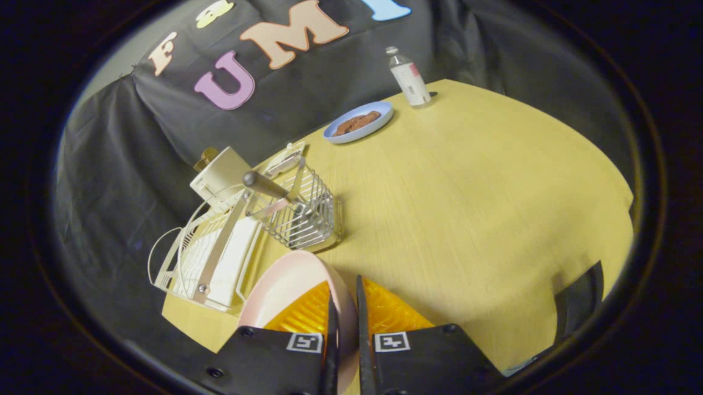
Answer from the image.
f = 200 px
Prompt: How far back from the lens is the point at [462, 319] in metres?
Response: Approximately 0.105 metres.

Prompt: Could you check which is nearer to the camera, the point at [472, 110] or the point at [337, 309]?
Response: The point at [337, 309].

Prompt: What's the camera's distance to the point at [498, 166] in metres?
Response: Approximately 0.199 metres.

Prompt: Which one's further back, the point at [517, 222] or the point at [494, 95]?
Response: The point at [494, 95].

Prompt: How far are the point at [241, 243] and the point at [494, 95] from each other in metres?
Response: Approximately 0.670 metres.

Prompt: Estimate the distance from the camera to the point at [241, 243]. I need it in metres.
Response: Approximately 0.328 metres.

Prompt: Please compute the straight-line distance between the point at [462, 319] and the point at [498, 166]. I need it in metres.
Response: Approximately 0.204 metres.

